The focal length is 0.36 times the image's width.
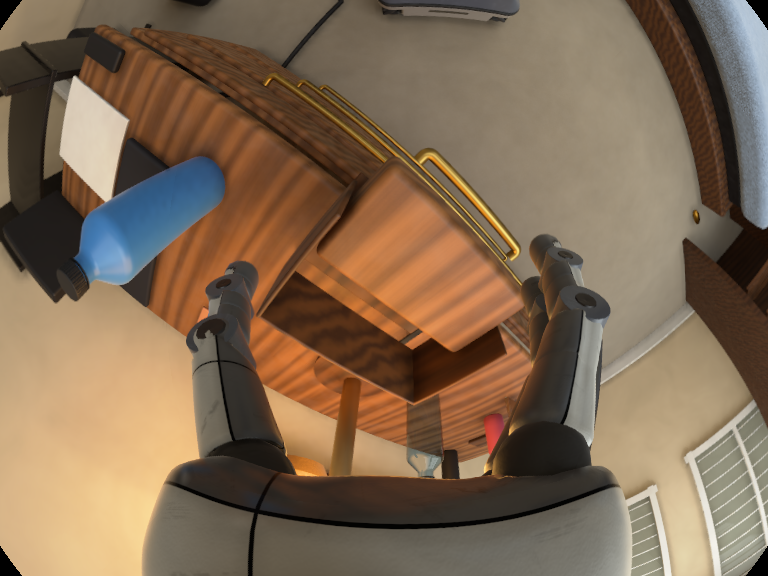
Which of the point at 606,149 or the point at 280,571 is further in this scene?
the point at 606,149

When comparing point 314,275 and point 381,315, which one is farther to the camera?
point 381,315

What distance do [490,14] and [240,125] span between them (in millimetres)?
934

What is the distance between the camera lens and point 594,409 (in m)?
0.041

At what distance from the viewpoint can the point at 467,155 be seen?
1.047m

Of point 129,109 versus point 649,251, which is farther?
point 649,251

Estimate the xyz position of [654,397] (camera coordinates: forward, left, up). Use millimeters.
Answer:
(1384, -2218, -898)

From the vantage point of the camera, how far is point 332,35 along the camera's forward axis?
0.758m

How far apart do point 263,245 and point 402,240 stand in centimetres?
28.8

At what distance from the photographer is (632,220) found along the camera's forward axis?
1116 mm

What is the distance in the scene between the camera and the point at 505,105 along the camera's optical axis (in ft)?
2.941

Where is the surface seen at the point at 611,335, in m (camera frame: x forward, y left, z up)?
(1.668, -1.798, -0.375)

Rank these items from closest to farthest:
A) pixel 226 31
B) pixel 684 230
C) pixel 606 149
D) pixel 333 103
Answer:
pixel 333 103
pixel 226 31
pixel 606 149
pixel 684 230

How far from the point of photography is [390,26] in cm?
73.3

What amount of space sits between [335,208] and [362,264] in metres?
0.075

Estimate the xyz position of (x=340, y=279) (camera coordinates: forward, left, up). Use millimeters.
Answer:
(487, 77, 15)

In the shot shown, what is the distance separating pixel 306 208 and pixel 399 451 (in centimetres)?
117.6

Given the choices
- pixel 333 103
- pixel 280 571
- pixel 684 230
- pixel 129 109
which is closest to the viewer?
pixel 280 571

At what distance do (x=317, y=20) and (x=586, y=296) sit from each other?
127.4cm

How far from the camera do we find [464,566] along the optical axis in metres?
0.018

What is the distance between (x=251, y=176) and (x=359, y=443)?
106.8 centimetres

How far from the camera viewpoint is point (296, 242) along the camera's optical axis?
18.06 inches

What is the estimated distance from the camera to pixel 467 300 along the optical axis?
1.135 ft
